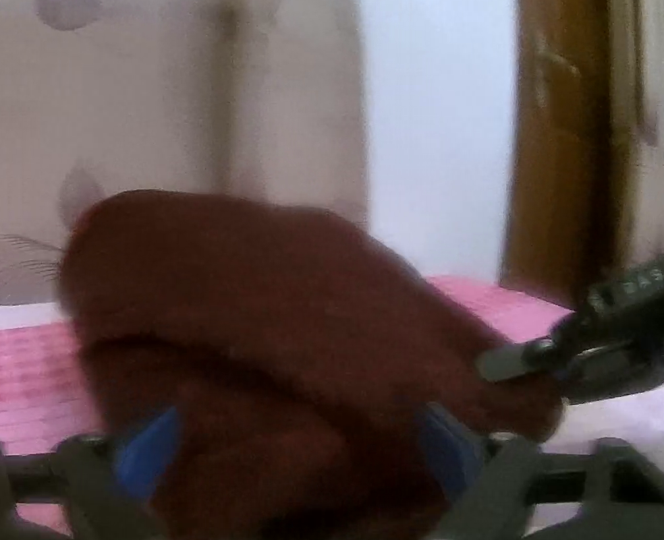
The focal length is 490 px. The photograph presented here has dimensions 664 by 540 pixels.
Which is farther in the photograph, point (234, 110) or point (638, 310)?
point (234, 110)

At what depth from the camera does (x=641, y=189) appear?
103.7 cm

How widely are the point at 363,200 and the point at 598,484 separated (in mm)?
652

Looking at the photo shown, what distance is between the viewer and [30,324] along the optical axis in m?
0.42

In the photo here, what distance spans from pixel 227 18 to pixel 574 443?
561 mm

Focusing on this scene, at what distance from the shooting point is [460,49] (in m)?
0.77

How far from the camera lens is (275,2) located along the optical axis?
539mm

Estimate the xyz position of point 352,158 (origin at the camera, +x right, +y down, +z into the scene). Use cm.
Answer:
(3.0, -15.5, 68.2)

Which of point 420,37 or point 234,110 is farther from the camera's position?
point 420,37

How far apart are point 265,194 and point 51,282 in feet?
0.89

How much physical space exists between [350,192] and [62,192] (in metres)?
0.38

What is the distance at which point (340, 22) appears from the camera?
617mm

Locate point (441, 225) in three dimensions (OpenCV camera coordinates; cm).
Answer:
(18.3, -7.4, 81.7)

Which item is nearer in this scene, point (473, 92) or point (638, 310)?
point (638, 310)

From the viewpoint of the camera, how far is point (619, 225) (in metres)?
1.08

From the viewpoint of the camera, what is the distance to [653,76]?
3.309ft

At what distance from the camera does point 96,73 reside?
46.2cm

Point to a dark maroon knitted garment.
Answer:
[270, 301]
